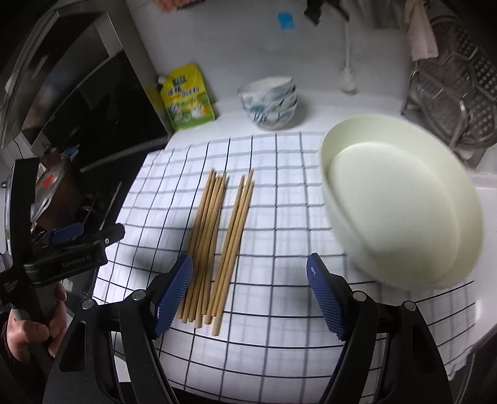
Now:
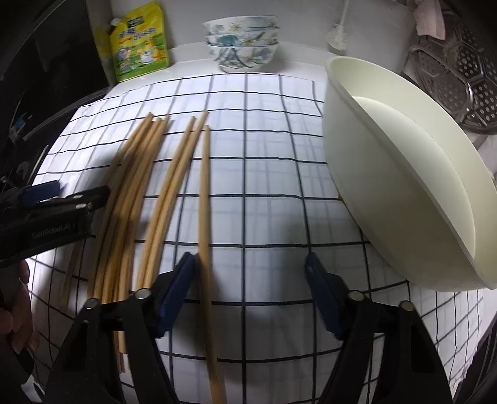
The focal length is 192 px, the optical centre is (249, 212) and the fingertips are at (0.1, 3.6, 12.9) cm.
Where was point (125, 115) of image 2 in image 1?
[192, 168]
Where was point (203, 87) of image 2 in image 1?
[246, 147]
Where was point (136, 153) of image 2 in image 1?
[210, 202]
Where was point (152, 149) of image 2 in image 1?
[219, 200]
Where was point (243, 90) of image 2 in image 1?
[274, 149]
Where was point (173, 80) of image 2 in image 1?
[224, 140]
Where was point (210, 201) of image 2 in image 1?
[255, 233]
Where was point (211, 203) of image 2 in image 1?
[255, 235]
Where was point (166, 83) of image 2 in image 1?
[219, 142]
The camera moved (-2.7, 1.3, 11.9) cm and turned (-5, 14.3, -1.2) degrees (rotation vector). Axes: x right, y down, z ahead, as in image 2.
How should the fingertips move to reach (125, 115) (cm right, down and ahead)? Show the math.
In image 1: (192, 168)
Lens distortion: too large to triangulate
Estimated depth ≈ 19.4 cm
Right of the camera ≈ -16.8 cm
Down from the camera ≈ -13.0 cm
Offset = (right, down, depth) - fingertips = (-16.8, -13.0, 19.4) - (0.1, 3.6, 12.9) = (-16.9, -16.6, 6.5) cm
Would the fingertips close on that exact spot? no
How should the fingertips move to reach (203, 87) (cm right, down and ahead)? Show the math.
In image 1: (246, 147)
Lens distortion: too large to triangulate
Estimated depth ≈ 21.1 cm
Right of the camera ≈ -6.2 cm
Down from the camera ≈ -16.7 cm
Offset = (right, down, depth) - fingertips = (-6.2, -16.7, 21.1) - (0.1, 3.6, 12.9) = (-6.3, -20.3, 8.2) cm
Would the fingertips close on that exact spot? no
